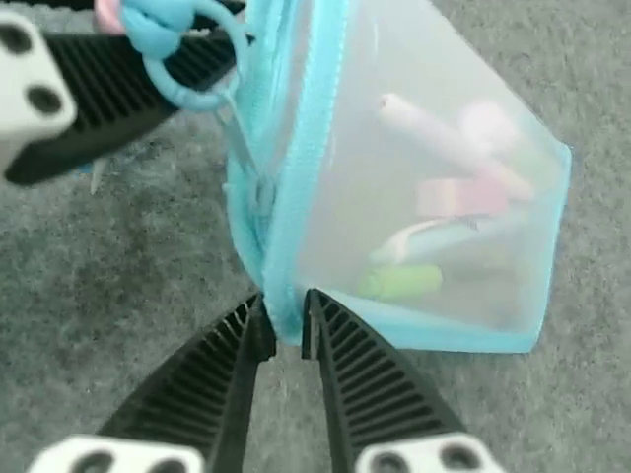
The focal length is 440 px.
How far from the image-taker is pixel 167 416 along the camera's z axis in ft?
0.266

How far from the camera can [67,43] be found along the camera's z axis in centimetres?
8.9

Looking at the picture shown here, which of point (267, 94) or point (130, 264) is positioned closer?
point (267, 94)

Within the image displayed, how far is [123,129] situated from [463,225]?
19.0 cm

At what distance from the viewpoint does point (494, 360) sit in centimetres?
24.0

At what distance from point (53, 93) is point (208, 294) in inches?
5.20

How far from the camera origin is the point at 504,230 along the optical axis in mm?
255

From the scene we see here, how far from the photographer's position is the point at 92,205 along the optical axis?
0.650ft

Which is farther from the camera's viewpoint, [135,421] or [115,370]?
[115,370]

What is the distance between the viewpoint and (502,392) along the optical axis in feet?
0.779

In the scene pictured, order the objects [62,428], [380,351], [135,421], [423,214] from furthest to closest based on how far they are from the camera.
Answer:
[423,214]
[62,428]
[380,351]
[135,421]

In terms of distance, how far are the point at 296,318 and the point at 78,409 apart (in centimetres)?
11.6

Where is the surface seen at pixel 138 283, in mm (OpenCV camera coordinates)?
(-82, 20, 197)

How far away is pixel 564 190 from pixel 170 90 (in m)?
0.251

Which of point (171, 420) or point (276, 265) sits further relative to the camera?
point (276, 265)

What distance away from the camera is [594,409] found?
0.253m

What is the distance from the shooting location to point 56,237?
0.631 ft

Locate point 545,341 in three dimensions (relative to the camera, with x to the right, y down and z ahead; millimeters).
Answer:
(125, 59, 251)

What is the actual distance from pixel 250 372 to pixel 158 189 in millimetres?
128

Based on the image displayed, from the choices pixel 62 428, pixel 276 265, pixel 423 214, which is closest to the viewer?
pixel 276 265

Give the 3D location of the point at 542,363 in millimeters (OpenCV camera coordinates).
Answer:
(122, 70, 248)

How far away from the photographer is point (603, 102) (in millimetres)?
297

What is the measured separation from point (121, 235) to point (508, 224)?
205 millimetres
